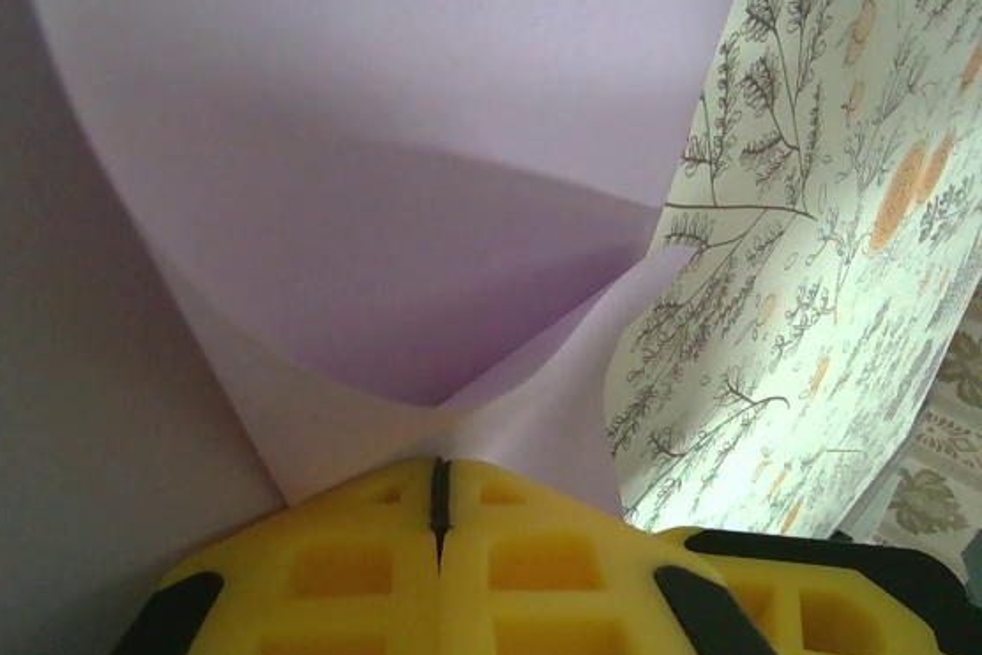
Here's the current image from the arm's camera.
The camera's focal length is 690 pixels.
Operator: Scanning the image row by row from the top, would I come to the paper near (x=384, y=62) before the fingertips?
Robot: yes
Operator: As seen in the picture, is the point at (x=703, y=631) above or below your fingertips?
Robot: below
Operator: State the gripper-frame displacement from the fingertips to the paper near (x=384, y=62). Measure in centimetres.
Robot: left by 0.6 centimeters, up by 5.8 centimeters and back by 0.2 centimeters
